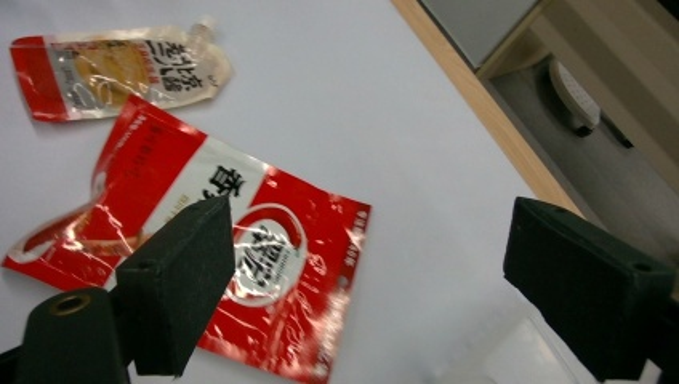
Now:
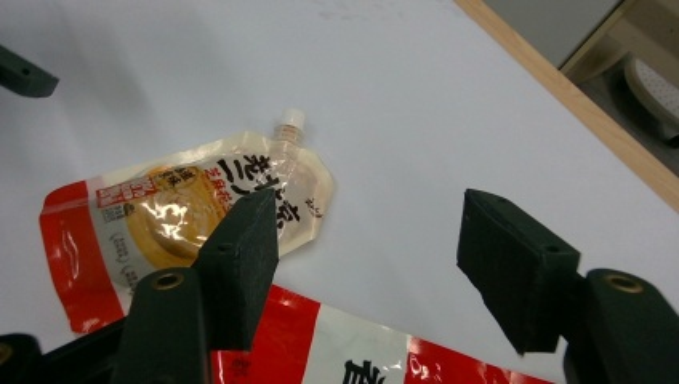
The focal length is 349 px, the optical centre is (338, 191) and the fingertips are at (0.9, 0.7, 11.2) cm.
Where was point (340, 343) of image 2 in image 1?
[216, 157]
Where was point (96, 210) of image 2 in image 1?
[52, 51]
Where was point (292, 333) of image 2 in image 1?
[183, 145]
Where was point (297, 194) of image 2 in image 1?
[203, 72]
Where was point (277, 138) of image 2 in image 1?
[193, 33]
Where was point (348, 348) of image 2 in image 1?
[221, 161]
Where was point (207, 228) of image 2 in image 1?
[133, 77]
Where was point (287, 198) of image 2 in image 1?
[195, 73]
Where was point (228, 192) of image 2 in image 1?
[150, 59]
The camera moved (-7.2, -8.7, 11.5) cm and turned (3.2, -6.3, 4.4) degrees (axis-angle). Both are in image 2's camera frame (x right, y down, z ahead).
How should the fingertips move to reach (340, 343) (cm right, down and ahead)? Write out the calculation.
Match in image 1: (216, 157)
Lens distortion: small
With the camera's turn undone = (216, 157) rotated by (-3.2, 6.3, -4.4) degrees = (257, 185)
Disparity in y = 185 - 343 = -158 px
Pixels from centre = 185 - 191 = -6 px
Depth = (focal length · move down - pixels from centre · move ahead) / disparity = (349 · (-8.7) - (-6) · 11.5) / (-158) = (-3036.3 - (-69)) / (-158) = -2967.3 / (-158) = 18.8 cm
Right of the camera = (x - centre x) · depth / focal length = (340 - 338) · 18.8 / 349 = 0.1 cm
Down from the camera = (y - centre y) · depth / focal length = (343 - 191) · 18.8 / 349 = 8.2 cm
Offset = (right, down, depth) - fingertips = (0.1, 8.2, 18.8) - (0.9, 0.7, 11.2) = (-0.8, 7.5, 7.6) cm
Between the fingers? no
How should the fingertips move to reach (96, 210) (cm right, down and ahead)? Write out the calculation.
Match in image 1: (52, 51)
Lens distortion: small
With the camera's turn undone = (52, 51) rotated by (-3.2, 6.3, -4.4) degrees = (107, 102)
Disparity in y = 102 - 210 = -108 px
Pixels from centre = 102 - 191 = -89 px
Depth = (focal length · move down - pixels from centre · move ahead) / disparity = (349 · (-8.7) - (-89) · 11.5) / (-108) = (-3036.3 - (-1023.5)) / (-108) = -2012.8 / (-108) = 18.6 cm
Right of the camera = (x - centre x) · depth / focal length = (96 - 338) · 18.6 / 349 = -12.9 cm
Down from the camera = (y - centre y) · depth / focal length = (210 - 191) · 18.6 / 349 = 1.0 cm
Offset = (right, down, depth) - fingertips = (-12.9, 1.0, 18.6) - (0.9, 0.7, 11.2) = (-13.8, 0.3, 7.4) cm
Between the fingers? no
